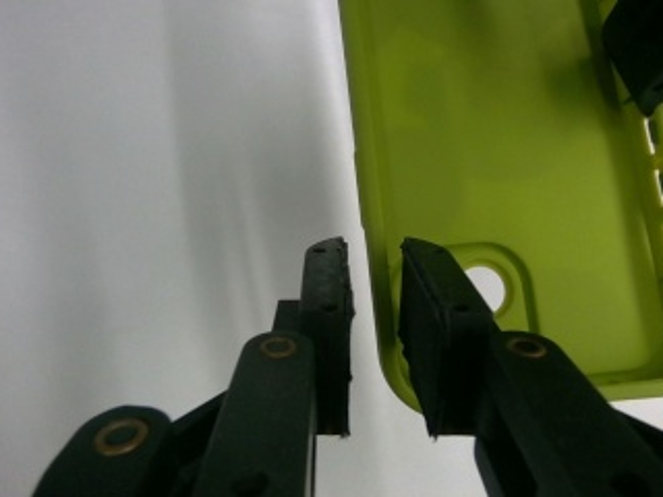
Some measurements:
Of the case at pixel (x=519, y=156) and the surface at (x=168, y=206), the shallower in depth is the case at pixel (x=519, y=156).
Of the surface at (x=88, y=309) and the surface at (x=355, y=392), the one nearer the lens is the surface at (x=88, y=309).
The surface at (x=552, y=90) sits 12.0 centimetres from the camera.
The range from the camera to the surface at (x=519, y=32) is 12.3 centimetres.
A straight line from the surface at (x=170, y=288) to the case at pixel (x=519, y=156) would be 12.5 centimetres long.
